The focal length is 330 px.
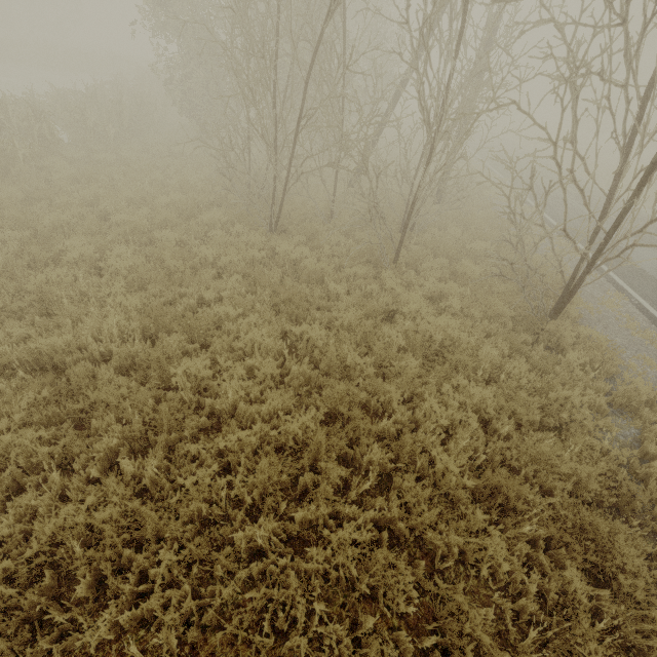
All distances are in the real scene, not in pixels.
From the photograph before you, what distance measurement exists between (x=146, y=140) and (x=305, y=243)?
34.6ft

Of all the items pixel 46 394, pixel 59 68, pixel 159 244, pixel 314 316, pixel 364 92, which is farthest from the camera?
pixel 59 68

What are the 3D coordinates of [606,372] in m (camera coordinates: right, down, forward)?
(5.54, 0.87, 6.55)

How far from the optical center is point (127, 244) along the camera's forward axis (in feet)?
26.4

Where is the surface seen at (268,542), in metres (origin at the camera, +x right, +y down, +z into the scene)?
(-0.69, 2.47, 3.79)

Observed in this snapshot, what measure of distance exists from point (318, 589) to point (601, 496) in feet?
13.6

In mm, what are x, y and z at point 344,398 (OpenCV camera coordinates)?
(245, 1083, 5059)

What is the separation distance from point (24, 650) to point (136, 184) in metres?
11.1

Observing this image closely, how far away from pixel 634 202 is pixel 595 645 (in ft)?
17.6

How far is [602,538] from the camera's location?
415 centimetres

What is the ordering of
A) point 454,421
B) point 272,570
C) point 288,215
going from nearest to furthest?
1. point 272,570
2. point 454,421
3. point 288,215

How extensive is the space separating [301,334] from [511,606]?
16.2 ft

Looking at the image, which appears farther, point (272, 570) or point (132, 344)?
point (132, 344)

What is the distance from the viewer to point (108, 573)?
2.95 metres

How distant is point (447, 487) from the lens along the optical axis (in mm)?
4426

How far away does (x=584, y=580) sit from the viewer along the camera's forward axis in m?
3.85

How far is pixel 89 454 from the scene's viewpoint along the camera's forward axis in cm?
402

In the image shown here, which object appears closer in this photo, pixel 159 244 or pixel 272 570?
pixel 272 570

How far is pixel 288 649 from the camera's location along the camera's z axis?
3141 millimetres

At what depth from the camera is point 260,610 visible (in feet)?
10.9

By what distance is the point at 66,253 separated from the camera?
7.00m

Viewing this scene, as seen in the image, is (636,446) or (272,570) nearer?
(272,570)

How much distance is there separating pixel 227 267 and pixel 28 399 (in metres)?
4.38
